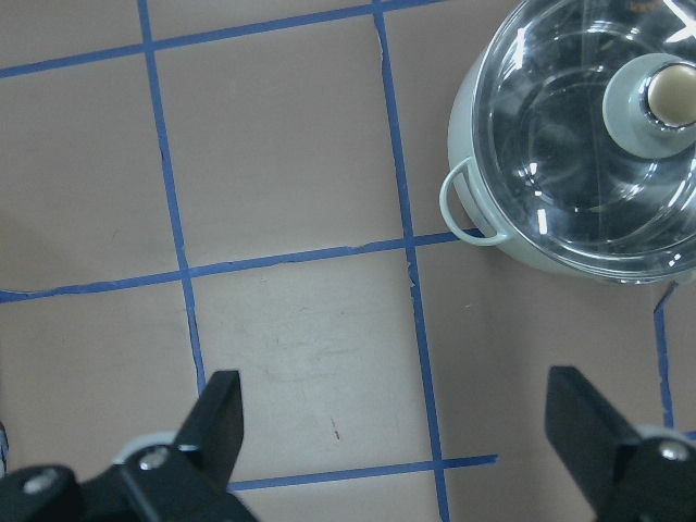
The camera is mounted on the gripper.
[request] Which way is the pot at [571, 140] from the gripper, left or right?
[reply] Right, as far as I can tell.
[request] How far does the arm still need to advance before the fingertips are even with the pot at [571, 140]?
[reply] Roughly 31.4cm ahead of the tips.
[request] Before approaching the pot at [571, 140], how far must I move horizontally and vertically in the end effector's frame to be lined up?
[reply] Move the gripper 17.0cm right and 8.1cm up.
